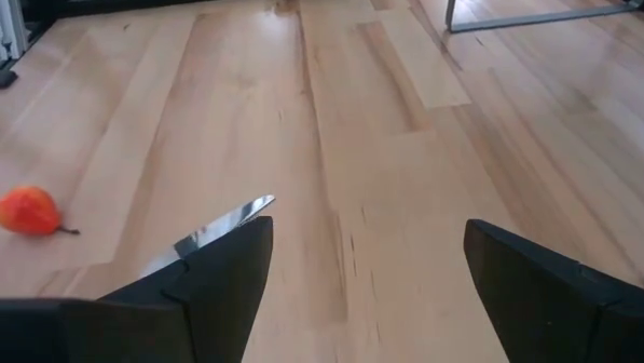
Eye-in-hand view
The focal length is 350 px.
Along the approach direction, how far must the gripper still advance to reach the orange-yellow fruit?
A) 10.4 centimeters
B) 15.3 centimeters
A
Whether the orange-yellow fruit is to the gripper's right.
A) Yes
B) No
B
